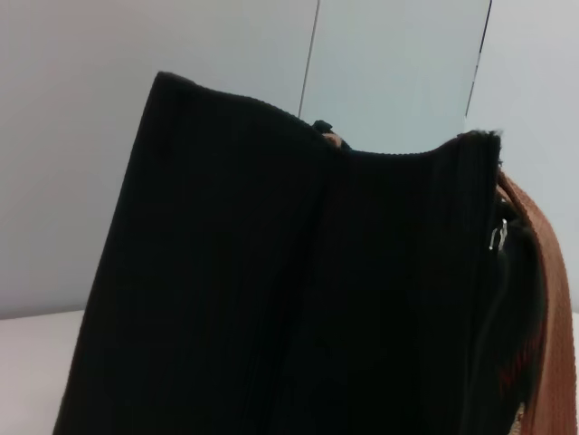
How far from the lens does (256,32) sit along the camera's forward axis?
0.573m

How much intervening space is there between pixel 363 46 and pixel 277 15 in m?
0.155

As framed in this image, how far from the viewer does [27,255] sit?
18.39 inches

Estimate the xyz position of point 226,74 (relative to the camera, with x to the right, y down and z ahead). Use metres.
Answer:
(-0.058, -0.147, 0.559)

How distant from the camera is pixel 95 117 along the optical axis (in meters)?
0.478

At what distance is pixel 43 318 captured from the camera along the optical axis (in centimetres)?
48.1

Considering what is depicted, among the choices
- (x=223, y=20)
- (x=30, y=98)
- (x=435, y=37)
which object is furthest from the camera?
(x=435, y=37)

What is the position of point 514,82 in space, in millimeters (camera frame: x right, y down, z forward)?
(365, -217, 881)

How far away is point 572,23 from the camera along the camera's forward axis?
32.65 inches

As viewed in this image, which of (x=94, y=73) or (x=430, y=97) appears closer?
(x=94, y=73)

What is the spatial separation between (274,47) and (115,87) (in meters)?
0.189

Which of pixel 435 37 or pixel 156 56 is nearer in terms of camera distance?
pixel 156 56

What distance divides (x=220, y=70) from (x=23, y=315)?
0.292 metres

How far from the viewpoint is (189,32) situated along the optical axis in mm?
520

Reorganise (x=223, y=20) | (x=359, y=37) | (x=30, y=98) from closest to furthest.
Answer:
(x=30, y=98), (x=223, y=20), (x=359, y=37)

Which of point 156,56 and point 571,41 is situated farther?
point 571,41

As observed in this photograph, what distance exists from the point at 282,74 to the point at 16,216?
310mm

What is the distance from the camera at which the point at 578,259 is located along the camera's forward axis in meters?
0.821

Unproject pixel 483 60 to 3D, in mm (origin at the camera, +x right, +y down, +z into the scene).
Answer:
(328, -262, 912)

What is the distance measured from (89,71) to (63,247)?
153 millimetres

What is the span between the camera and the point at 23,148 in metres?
0.445

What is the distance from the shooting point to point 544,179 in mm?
852

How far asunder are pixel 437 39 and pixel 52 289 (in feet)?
2.088
